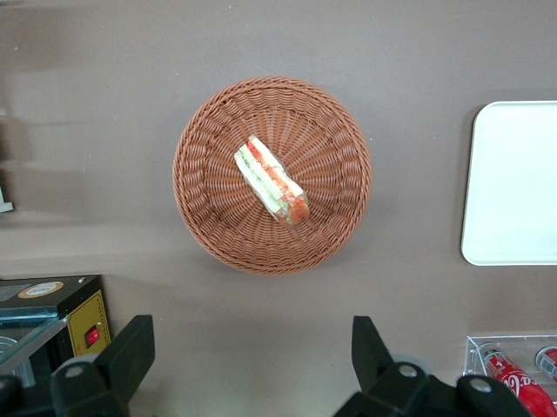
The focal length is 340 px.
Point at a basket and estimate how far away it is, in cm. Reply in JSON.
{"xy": [201, 156], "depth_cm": 52.7}
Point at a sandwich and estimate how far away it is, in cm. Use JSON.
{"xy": [271, 180], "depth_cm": 44.9}
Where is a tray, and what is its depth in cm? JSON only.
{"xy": [513, 182], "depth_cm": 54.2}
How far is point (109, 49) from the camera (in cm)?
51.5
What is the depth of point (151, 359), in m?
0.146
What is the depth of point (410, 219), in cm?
56.1
